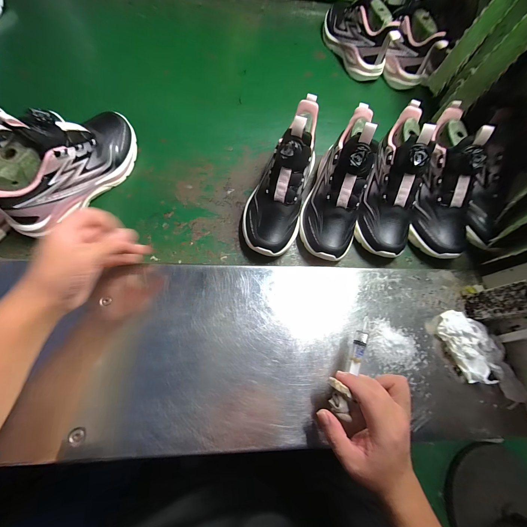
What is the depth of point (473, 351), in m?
0.342
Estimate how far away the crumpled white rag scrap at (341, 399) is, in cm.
27.6
